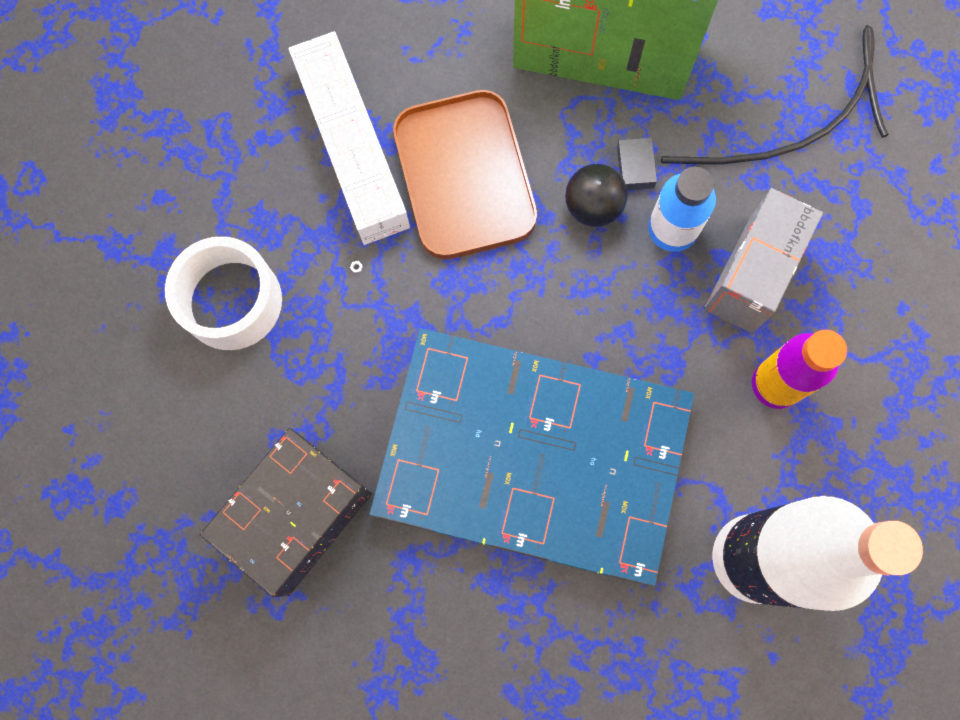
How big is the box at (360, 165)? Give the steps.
Actual size ≈ 20.0 cm
Opposite edges: (312, 39), (387, 235)
Size in the image = √((387 - 312)² + (235 - 39)²) = 210 px
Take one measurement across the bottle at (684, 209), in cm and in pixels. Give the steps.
Actual size ≈ 4.5 cm
Opposite edges: (659, 197), (707, 220)
Size in the image = √((707 - 659)² + (220 - 197)²) = 53 px
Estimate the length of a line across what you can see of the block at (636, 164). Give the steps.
Actual size ≈ 4.8 cm
Opposite edges: (634, 139), (639, 189)
Size in the image = √((639 - 634)² + (189 - 139)²) = 50 px
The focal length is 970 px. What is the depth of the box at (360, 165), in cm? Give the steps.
Distance = focal length · actual size / size in the image = 970 · 20.0 / 210 = 92.4 cm
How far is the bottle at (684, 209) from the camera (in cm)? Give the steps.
Distance = focal length · actual size / size in the image = 970 · 4.5 / 53 = 82.4 cm
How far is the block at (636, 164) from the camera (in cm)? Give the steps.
Distance = focal length · actual size / size in the image = 970 · 4.8 / 50 = 93.1 cm
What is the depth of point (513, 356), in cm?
85.2
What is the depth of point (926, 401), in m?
0.863
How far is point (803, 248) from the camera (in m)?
0.818
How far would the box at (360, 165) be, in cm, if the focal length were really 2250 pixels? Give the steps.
Distance = focal length · actual size / size in the image = 2250 · 20.0 / 210 = 214.3 cm
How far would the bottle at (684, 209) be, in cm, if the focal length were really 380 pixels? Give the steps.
Distance = focal length · actual size / size in the image = 380 · 4.5 / 53 = 32.3 cm
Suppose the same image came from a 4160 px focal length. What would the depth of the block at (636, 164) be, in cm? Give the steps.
Distance = focal length · actual size / size in the image = 4160 · 4.8 / 50 = 399.4 cm
